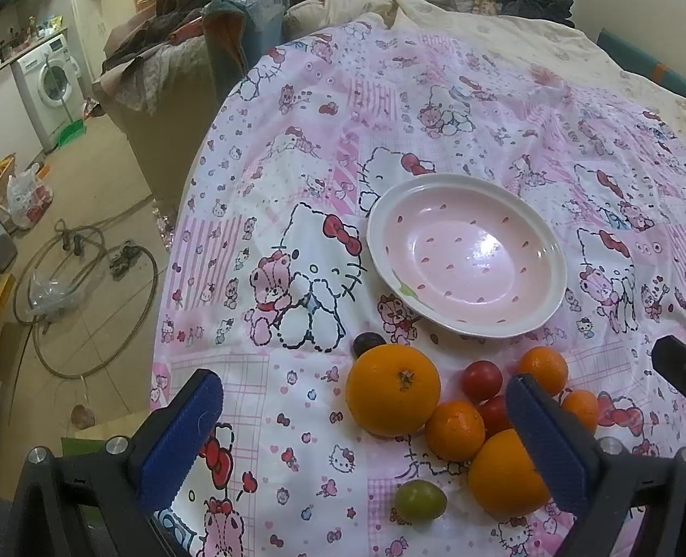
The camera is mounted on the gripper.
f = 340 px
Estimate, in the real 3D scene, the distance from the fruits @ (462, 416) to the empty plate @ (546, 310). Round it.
roughly 13 cm
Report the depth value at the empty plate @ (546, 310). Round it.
I'd say 25 cm.
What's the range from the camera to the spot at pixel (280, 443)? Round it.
Approximately 19 cm.
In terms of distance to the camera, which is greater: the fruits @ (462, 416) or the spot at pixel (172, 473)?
It's the fruits @ (462, 416).
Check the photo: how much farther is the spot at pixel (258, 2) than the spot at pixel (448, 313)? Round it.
About 9 cm further away.
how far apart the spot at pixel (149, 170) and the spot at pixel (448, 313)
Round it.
My estimate is 88 cm.
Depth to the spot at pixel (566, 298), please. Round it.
I'd say 28 cm.
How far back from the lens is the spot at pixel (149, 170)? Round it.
Looks like 79 cm.
